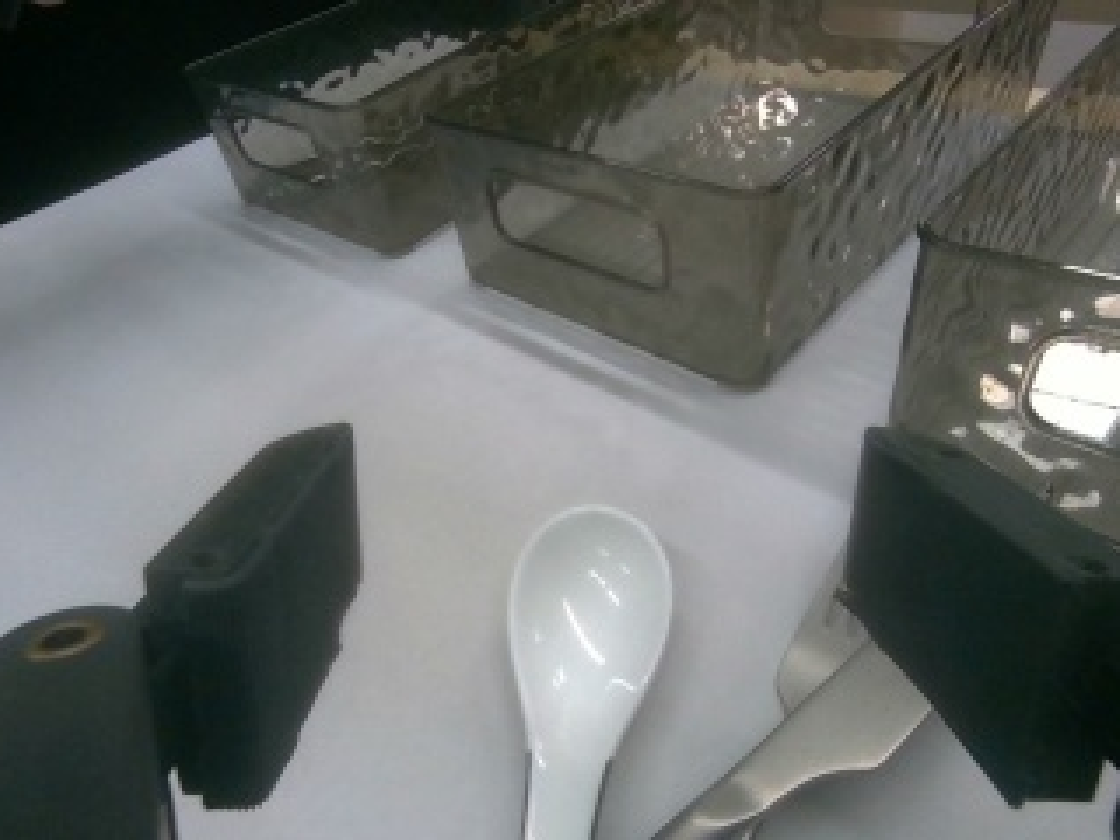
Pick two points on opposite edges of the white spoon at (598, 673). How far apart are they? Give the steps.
Physical size: about 3.4 cm
Endpoints: (516, 673), (649, 673)
Apparent size = 649 - 516 = 133 px
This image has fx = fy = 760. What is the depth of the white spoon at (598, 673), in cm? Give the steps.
Depth = focal length * physical size / apparent size = 760 * 3.4 / 133 = 19.4 cm
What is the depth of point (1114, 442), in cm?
18.5
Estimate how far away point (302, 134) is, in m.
0.361
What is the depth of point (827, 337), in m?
0.283
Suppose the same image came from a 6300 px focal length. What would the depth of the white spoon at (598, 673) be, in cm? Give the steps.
Depth = focal length * physical size / apparent size = 6300 * 3.4 / 133 = 161.1 cm
